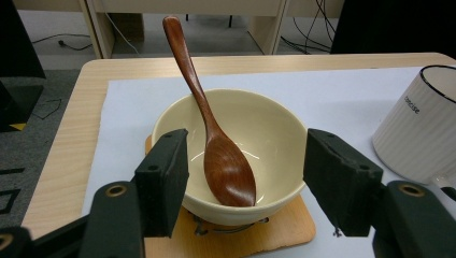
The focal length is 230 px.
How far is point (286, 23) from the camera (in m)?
2.42
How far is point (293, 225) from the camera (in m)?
0.20
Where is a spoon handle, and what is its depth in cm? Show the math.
Location: (171, 24)
Opposite edges: (168, 16), (209, 127)
Apparent span = √((209 - 168)² + (127 - 16)²) = 118 px
Physical span ≈ 10.7 cm
Depth = focal length × physical span / apparent span = 230 × 10.7 / 118 = 20.9 cm
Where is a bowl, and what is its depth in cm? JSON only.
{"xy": [267, 131], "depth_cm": 22.3}
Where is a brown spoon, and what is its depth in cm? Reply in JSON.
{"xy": [228, 173], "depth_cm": 19.0}
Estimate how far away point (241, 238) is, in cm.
18.7
